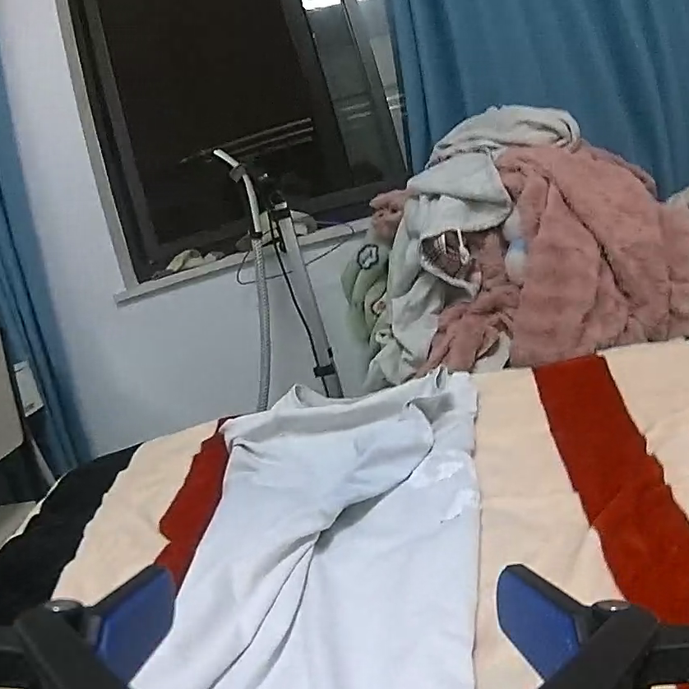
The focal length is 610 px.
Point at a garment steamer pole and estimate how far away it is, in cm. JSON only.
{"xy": [269, 206], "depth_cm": 149.1}
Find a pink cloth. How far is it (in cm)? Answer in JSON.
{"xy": [607, 274], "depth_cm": 113.7}
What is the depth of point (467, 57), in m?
1.497
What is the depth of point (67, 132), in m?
1.750
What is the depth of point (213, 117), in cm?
180.6
